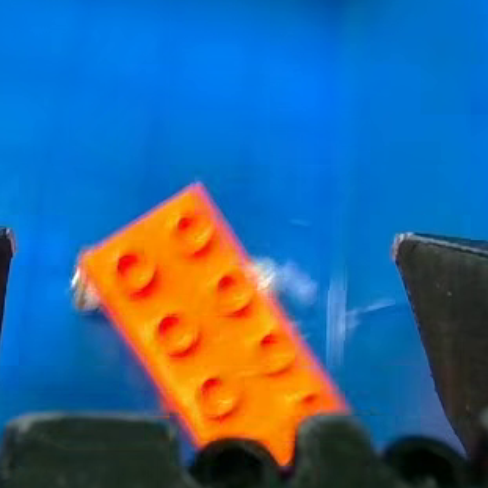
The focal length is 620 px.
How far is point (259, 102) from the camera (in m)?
0.178
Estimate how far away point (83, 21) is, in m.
0.171
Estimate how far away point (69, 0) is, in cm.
17.2
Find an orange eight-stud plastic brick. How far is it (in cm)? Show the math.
Pixel: (229, 364)
Edges: (155, 378), (272, 300)
Apparent size = √((272 − 155)² + (378 − 300)²) = 141 px
True size ≈ 3.1 cm
Depth = focal length × true size ÷ apparent size = 620 × 3.1 ÷ 141 = 13.6 cm
